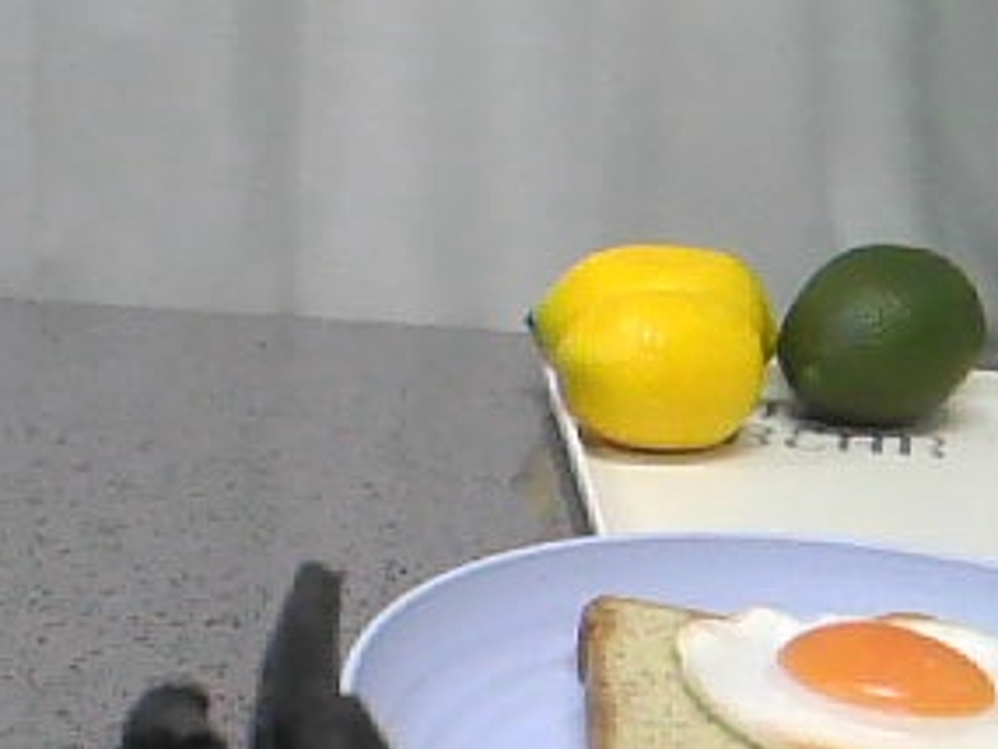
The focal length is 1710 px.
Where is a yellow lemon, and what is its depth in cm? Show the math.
Pixel: (660, 369)
Opposite edges: (555, 371), (761, 371)
Size in pixels = 761 - 555 = 206 px
Actual size ≈ 7.0 cm
Depth = focal length × actual size / size in pixels = 1710 × 7.0 / 206 = 58.1 cm
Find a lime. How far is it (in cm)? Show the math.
Pixel: (884, 327)
Opposite edges: (782, 336), (985, 336)
Size in pixels = 985 - 782 = 203 px
Actual size ≈ 7.1 cm
Depth = focal length × actual size / size in pixels = 1710 × 7.1 / 203 = 59.8 cm
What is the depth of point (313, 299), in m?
0.797
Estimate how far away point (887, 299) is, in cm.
62.2
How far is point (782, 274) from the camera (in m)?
0.783
